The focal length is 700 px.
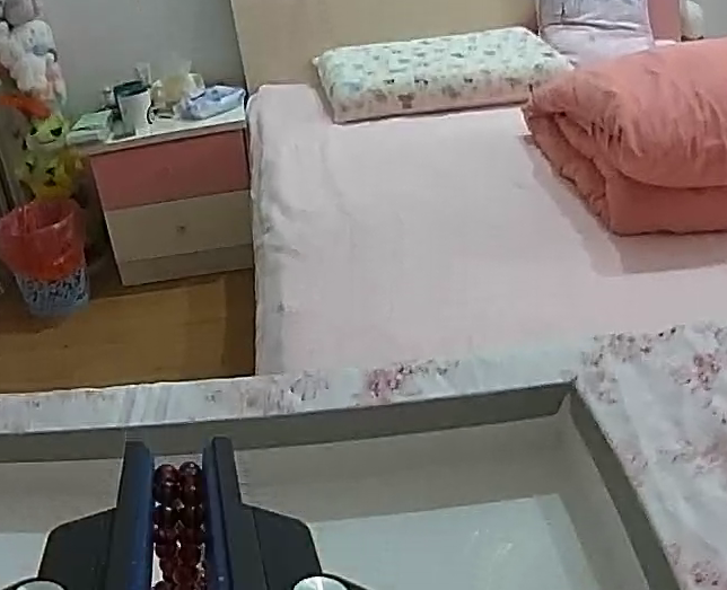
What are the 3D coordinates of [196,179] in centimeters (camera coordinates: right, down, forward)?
(-44.9, -31.6, 184.9)

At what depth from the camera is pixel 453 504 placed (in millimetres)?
257

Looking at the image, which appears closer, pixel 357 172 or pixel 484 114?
pixel 357 172

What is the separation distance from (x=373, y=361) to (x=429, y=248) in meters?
0.298

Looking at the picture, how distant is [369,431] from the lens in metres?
0.265

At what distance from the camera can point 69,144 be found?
5.987ft

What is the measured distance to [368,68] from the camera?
5.787ft

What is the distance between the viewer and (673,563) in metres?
0.185

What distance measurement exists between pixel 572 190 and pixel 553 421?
1078 millimetres

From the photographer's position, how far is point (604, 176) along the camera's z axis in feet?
3.753

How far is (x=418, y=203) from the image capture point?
1262 mm

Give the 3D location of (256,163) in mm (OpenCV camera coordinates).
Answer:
(-248, -314, 1625)

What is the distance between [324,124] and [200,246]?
53.1 centimetres

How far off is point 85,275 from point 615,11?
179.7cm

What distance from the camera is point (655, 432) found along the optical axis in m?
0.283

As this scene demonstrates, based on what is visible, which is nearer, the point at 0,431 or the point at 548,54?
the point at 0,431

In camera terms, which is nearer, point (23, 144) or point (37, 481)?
point (37, 481)

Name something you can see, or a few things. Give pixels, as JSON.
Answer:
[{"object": "dark red bead strand", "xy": [175, 548]}]
